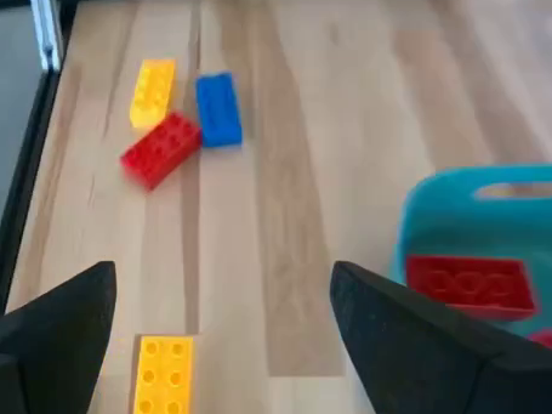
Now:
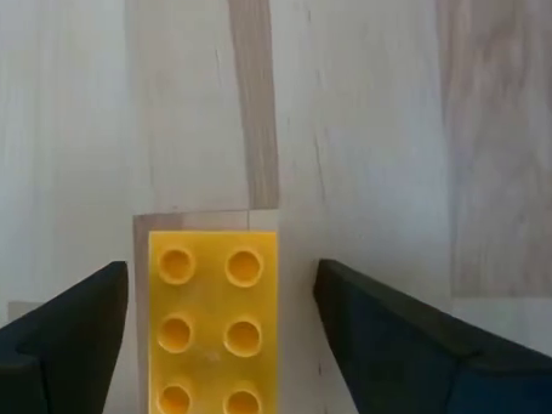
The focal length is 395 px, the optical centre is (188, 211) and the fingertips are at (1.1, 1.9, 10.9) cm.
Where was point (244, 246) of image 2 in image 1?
[178, 342]
